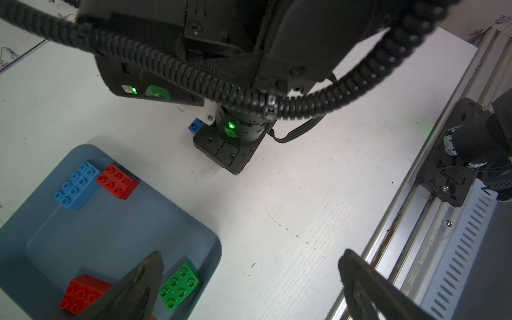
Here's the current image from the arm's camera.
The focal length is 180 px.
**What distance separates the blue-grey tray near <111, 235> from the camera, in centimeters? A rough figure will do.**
27 centimeters

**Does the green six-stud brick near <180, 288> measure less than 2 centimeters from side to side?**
no

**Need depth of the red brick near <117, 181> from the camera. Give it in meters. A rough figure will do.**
0.28 meters

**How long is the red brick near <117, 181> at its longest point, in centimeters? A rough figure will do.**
5 centimeters

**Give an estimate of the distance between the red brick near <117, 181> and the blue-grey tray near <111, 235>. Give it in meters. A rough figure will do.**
0.08 meters

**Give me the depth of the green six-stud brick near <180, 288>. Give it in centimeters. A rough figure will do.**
24 centimeters

